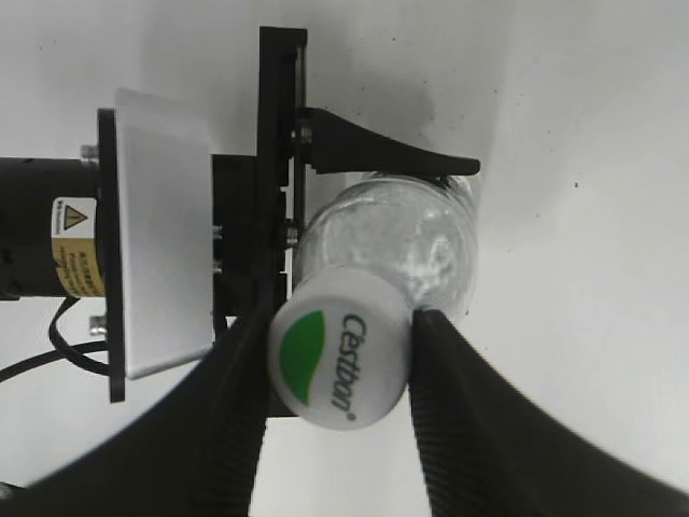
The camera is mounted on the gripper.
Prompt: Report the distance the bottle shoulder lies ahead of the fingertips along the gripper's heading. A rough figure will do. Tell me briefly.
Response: 54mm more.

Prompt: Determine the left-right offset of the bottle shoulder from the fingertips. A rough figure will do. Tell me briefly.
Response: About 19mm to the right.

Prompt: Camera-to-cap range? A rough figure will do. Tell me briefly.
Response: Close to 108mm.

